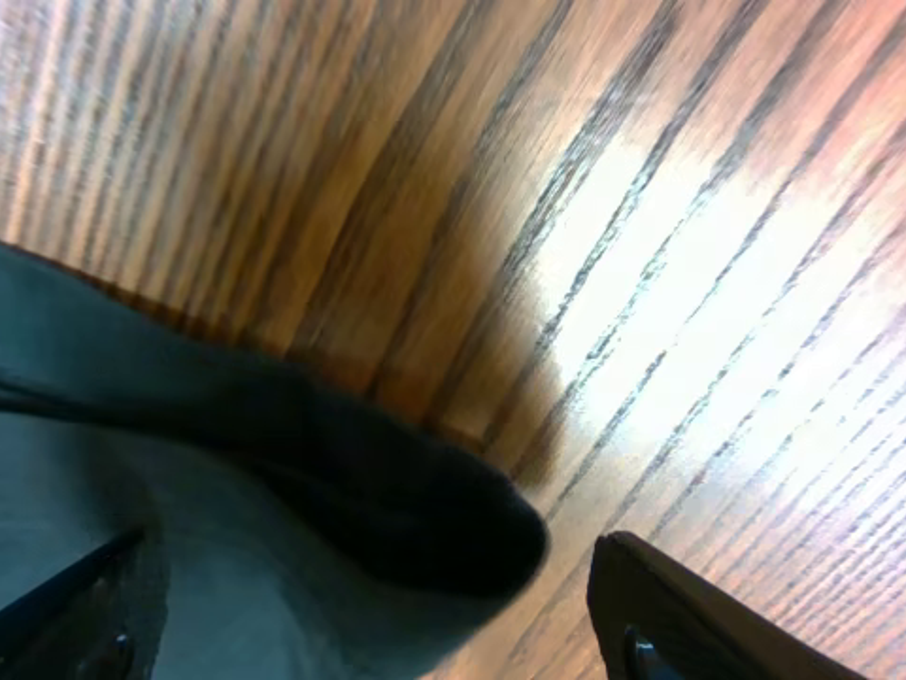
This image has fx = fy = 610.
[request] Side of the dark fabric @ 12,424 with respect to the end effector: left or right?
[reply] Left for the dark fabric @ 12,424.
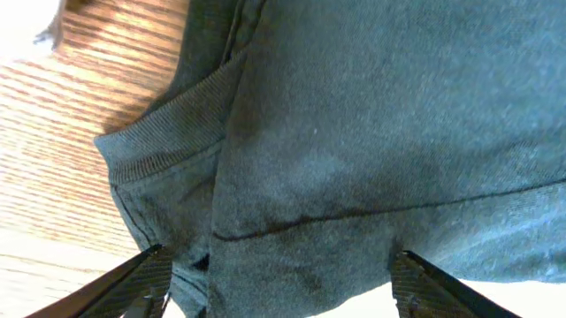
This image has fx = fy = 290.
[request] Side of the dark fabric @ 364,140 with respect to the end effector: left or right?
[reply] Right for the dark fabric @ 364,140.
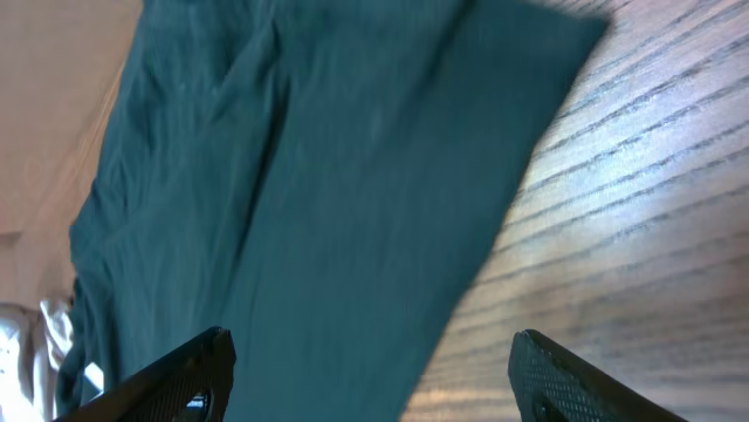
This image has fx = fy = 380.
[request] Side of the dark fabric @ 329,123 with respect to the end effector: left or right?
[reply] Left for the dark fabric @ 329,123.
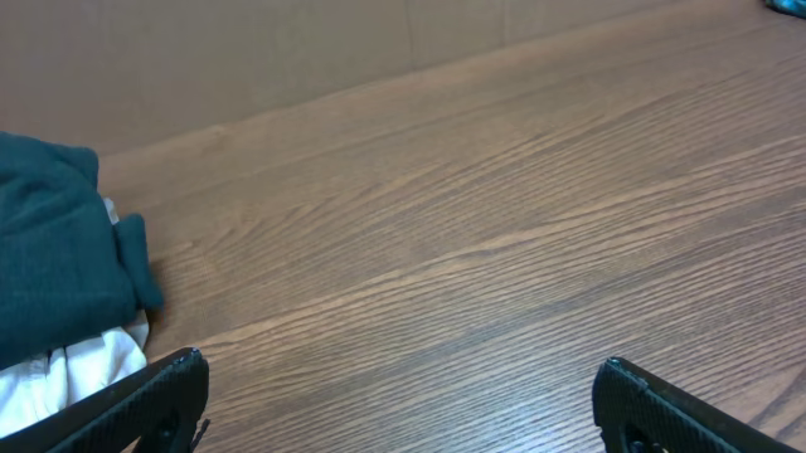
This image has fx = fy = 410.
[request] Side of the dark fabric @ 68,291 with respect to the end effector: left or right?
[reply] Left for the dark fabric @ 68,291.
